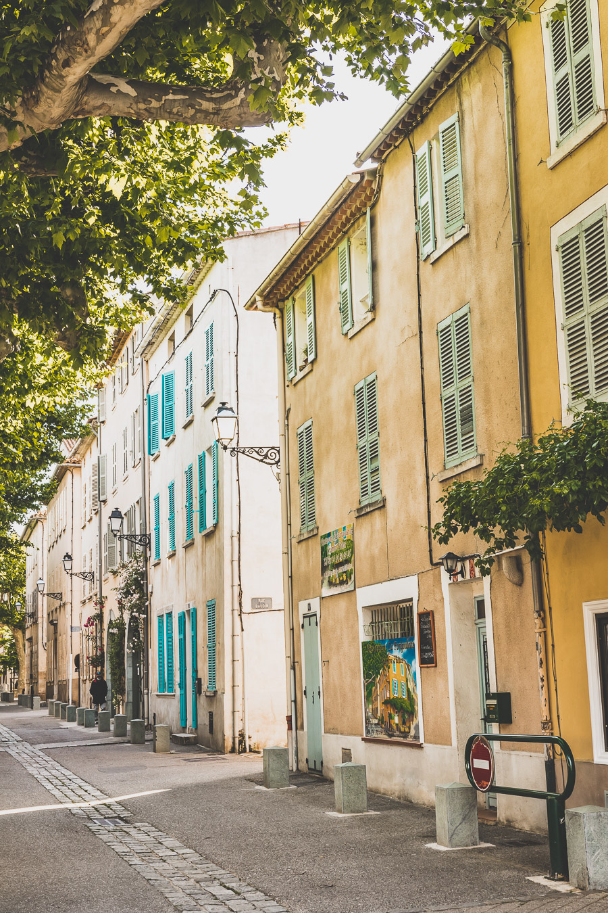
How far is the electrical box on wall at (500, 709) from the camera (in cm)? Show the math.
Endpoints: (498, 692), (498, 723)
Physical span ≈ 29.8 cm
Span in the image = 723 - 692 = 31 px
Focal length ≈ 1060 px
Depth = focal length · physical span / span in the image = 1060 · 29.8 / 31 = 1019.0 cm
